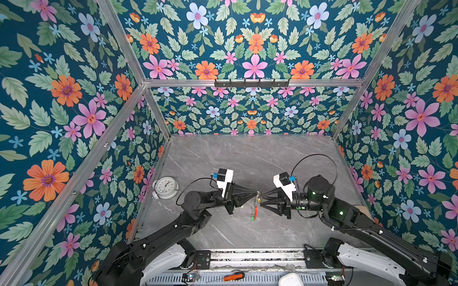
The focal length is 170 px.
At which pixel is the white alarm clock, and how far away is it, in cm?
(164, 188), 92.7 cm
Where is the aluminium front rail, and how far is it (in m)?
(280, 260), 0.763 m
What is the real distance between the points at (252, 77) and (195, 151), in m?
0.576
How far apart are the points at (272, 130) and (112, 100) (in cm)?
91.7
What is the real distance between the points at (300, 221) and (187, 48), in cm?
99.6
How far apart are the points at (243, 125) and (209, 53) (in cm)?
50.2
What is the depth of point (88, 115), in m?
0.644
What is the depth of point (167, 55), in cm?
85.1
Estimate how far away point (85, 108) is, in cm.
63.2
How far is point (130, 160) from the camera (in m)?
0.894
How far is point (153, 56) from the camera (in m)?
0.853
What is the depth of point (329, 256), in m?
0.657
